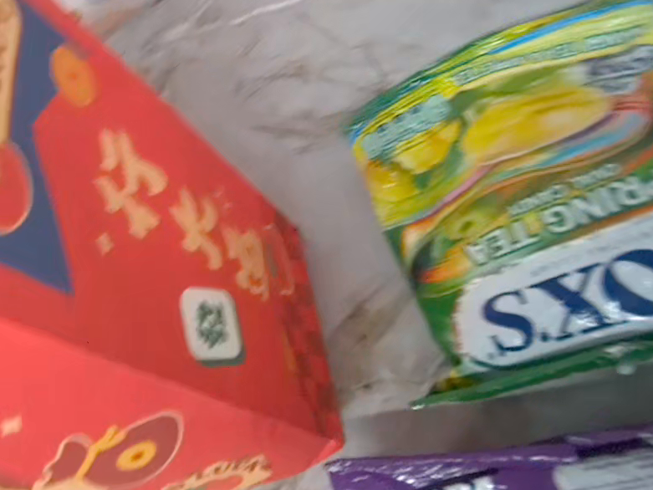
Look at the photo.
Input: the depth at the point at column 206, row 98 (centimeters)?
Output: Approx. 39.6 cm.
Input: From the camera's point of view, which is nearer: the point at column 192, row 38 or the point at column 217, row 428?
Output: The point at column 217, row 428.
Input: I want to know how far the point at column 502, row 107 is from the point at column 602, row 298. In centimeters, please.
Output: Approx. 9.0 cm.
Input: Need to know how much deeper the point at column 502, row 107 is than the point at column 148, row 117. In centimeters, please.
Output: Approx. 7.2 cm.
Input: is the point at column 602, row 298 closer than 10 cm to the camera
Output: No.
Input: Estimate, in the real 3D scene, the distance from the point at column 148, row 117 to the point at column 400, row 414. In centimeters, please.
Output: Approx. 16.2 cm.
